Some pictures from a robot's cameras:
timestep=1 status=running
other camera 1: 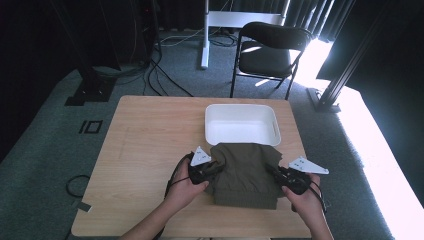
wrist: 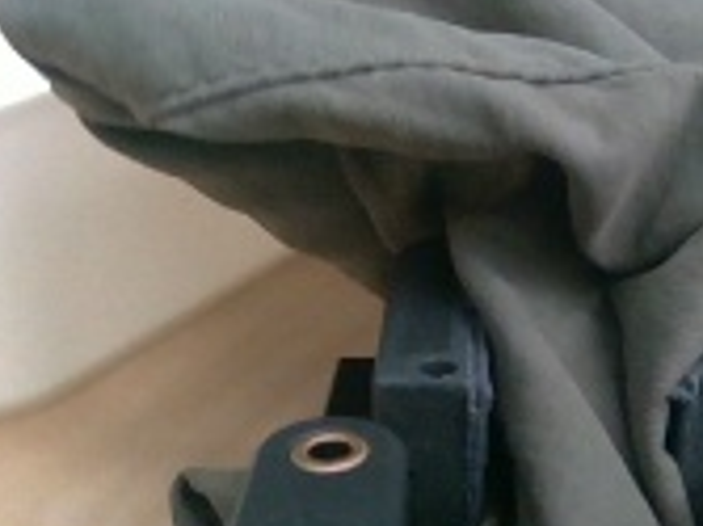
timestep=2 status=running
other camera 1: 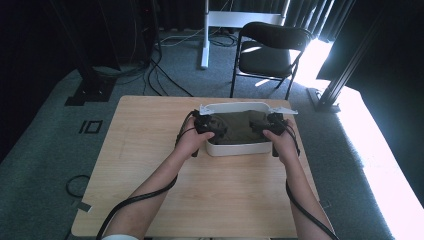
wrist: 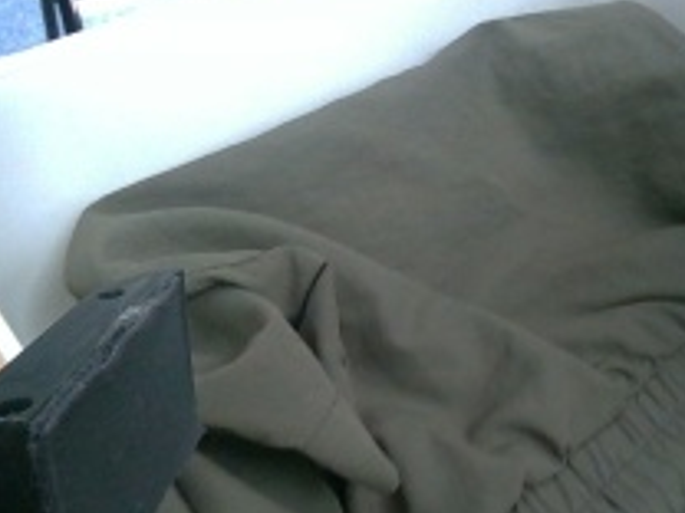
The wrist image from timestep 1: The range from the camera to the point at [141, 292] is 21 cm.
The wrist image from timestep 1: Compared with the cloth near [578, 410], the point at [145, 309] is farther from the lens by 14 cm.
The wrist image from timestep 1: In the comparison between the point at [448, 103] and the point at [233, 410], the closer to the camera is the point at [448, 103].
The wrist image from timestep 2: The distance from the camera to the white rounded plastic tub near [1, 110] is 18 cm.
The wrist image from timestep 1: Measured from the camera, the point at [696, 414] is 7 cm away.
